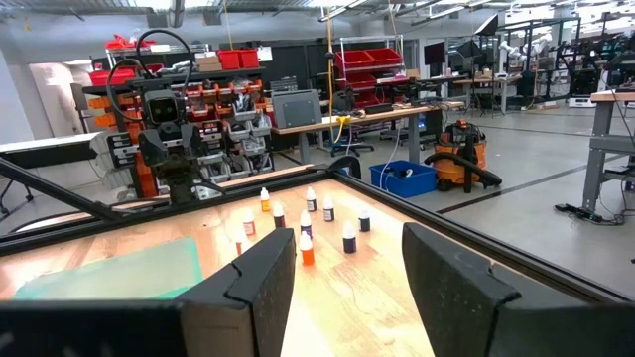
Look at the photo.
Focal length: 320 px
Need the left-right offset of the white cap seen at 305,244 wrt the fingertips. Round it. left 3 cm
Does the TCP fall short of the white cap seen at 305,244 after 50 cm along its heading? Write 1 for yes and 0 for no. 0
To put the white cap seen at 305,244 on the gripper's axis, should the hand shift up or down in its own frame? down
